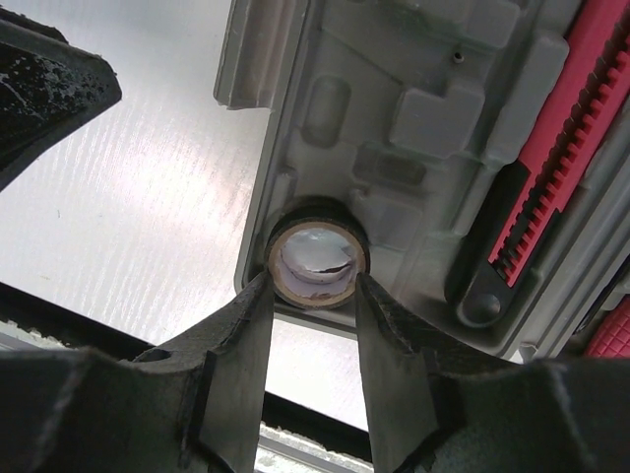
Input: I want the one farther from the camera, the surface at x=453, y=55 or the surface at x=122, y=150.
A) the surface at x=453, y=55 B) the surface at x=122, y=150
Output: B
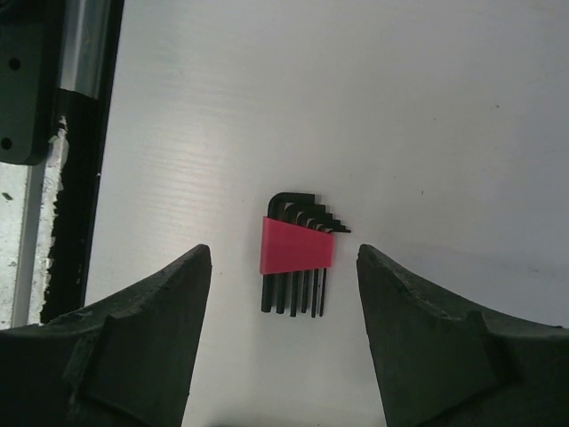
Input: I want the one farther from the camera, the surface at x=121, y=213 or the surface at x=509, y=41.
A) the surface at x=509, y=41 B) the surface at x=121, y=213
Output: B
